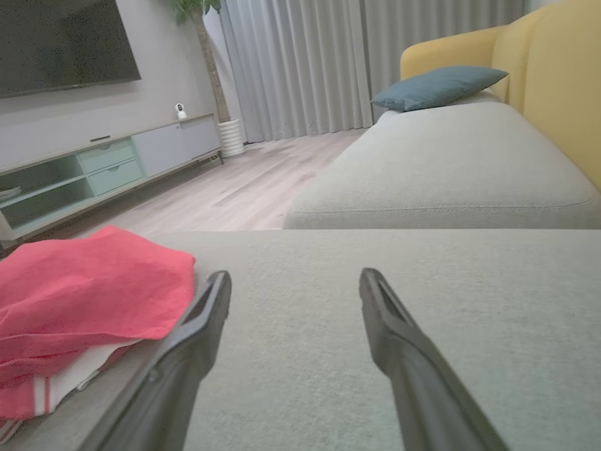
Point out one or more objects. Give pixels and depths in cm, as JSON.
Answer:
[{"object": "blue pillow", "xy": [438, 85], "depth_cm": 151.0}, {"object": "red garment", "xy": [63, 305], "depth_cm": 24.8}]

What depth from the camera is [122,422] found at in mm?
54

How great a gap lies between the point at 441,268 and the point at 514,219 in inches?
11.37

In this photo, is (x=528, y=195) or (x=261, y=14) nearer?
(x=528, y=195)

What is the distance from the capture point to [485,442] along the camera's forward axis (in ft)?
0.168

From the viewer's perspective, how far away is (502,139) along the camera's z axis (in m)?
0.763

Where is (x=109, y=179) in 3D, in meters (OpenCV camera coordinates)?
(-1.326, -0.319, 2.190)

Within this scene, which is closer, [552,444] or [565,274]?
[552,444]

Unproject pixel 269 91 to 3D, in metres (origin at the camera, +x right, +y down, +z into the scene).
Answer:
(-0.378, -1.599, 3.959)

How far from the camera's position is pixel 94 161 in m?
2.095

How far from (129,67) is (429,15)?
2706mm

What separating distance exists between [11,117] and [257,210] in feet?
5.576

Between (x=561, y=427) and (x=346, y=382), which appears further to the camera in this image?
(x=346, y=382)

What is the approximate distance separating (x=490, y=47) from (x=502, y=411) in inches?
108.64

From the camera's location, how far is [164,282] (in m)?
0.305

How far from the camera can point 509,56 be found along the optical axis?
152.1cm

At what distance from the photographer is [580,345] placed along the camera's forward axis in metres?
0.188

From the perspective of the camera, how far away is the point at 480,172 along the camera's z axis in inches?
22.80
